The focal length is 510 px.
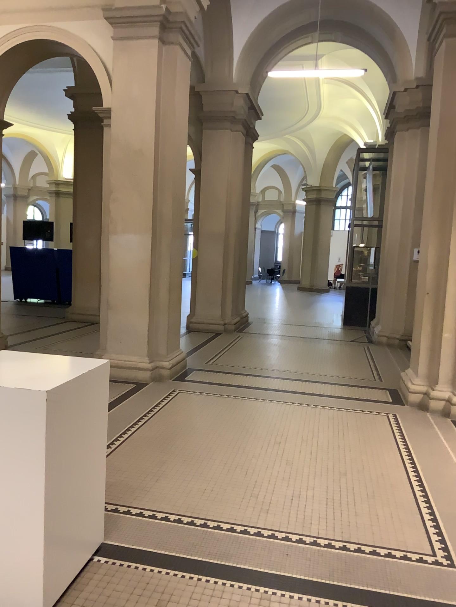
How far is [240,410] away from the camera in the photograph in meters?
4.97

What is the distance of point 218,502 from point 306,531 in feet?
1.89

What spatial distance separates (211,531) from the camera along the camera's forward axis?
2834 millimetres

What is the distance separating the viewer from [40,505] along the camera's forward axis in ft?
6.66

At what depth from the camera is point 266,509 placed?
3.09 metres

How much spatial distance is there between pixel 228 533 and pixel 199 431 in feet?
5.13

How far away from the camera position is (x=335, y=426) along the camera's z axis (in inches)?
182

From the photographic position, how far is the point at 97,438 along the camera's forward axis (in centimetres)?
250

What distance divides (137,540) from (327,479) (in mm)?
1461

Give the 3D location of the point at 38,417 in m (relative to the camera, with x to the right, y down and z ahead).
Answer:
(-0.75, 0.48, 2.01)

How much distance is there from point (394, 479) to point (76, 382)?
8.16 ft

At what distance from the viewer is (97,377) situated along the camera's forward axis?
98.1 inches

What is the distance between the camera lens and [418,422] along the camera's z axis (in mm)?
4828

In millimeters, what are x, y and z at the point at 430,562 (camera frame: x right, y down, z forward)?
(1061, 1390, 2650)

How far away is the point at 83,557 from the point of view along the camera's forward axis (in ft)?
8.06

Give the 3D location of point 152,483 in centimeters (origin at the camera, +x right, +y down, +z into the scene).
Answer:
(-50, 124, 335)
